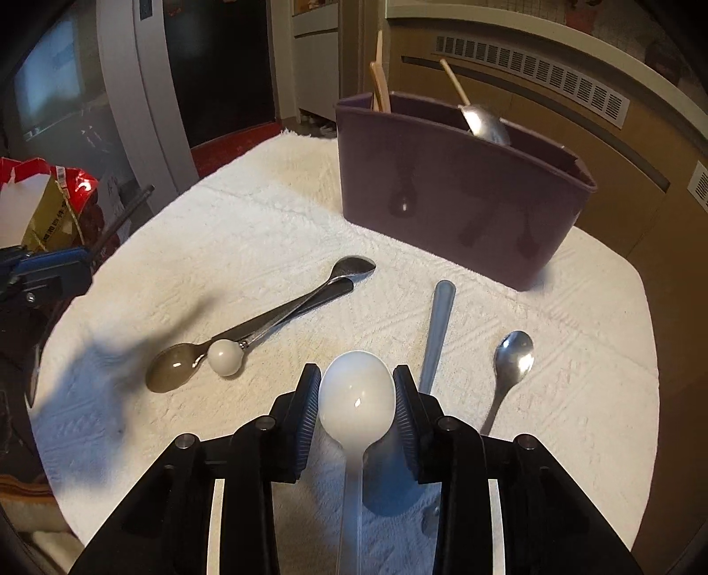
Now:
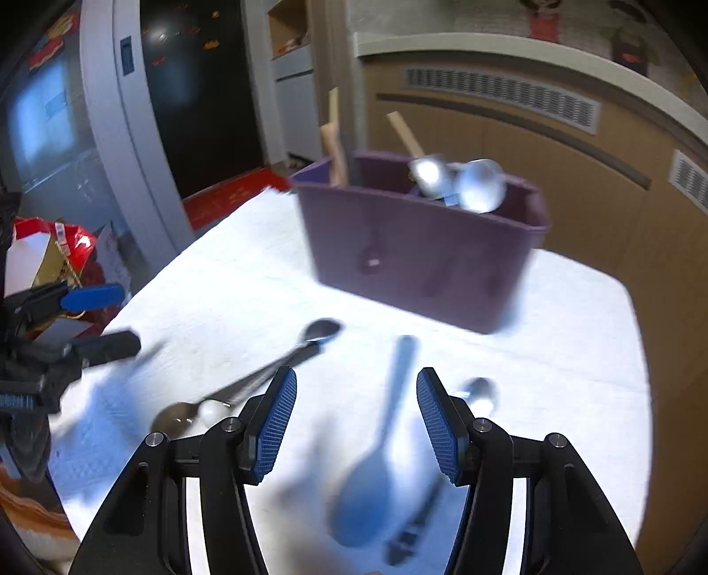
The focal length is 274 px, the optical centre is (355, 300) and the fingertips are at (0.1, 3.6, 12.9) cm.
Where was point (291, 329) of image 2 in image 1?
[317, 265]
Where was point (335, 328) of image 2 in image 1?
[365, 267]
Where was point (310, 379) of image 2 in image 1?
[340, 320]
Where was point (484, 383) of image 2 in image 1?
[524, 336]
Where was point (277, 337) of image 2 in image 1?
[300, 272]
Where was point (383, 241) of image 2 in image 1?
[423, 183]
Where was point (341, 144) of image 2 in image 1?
[385, 80]
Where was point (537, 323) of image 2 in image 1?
[568, 289]
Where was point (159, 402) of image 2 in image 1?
[158, 344]
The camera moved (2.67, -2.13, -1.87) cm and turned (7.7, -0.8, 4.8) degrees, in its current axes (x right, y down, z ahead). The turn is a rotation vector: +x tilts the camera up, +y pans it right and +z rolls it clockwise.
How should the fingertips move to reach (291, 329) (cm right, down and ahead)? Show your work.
In image 1: (317, 265)
Lens distortion: small
Without the rotation = (317, 265) rotated by (-7.7, 0.8, -4.8) degrees = (320, 305)
Parallax in x = 320 − 291 = 29 px
Pixels from centre = 320 − 355 = -35 px
Depth = (focal length × move right − pixels from centre × move ahead) / parallax = (274 × 2.67 − (-35) × (-1.87)) / 29 = (731.58 − 65.45) / 29 = 666.13 / 29 = 23.0 cm
Right of the camera = (x − centre x) × depth / focal length = (291 − 355) × 23.0 / 274 = -5.4 cm
Down from the camera = (y − centre y) × depth / focal length = (329 − 300) × 23.0 / 274 = 2.4 cm
Offset = (right, down, depth) − fingertips = (-5.4, 2.4, 23.0) − (0.1, 3.6, 12.9) = (-5.5, -1.2, 10.1) cm
If I closed now, would that point be between the fingertips? no
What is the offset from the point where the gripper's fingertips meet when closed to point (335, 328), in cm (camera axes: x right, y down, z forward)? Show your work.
In image 1: (365, 267)
Lens distortion: small
Without the rotation = (365, 267) rotated by (-7.7, 0.8, -4.8) degrees = (368, 303)
Parallax in x = 368 − 335 = 33 px
Pixels from centre = 368 − 355 = 13 px
Depth = (focal length × move right − pixels from centre × move ahead) / parallax = (274 × 2.67 − 13 × (-1.87)) / 33 = (731.58 − (-24.31)) / 33 = 755.89 / 33 = 22.9 cm
Right of the camera = (x − centre x) × depth / focal length = (335 − 355) × 22.9 / 274 = -1.7 cm
Down from the camera = (y − centre y) × depth / focal length = (328 − 300) × 22.9 / 274 = 2.3 cm
Offset = (right, down, depth) − fingertips = (-1.7, 2.3, 22.9) − (0.1, 3.6, 12.9) = (-1.8, -1.3, 10.0) cm
If I closed now, would that point be between the fingertips? no
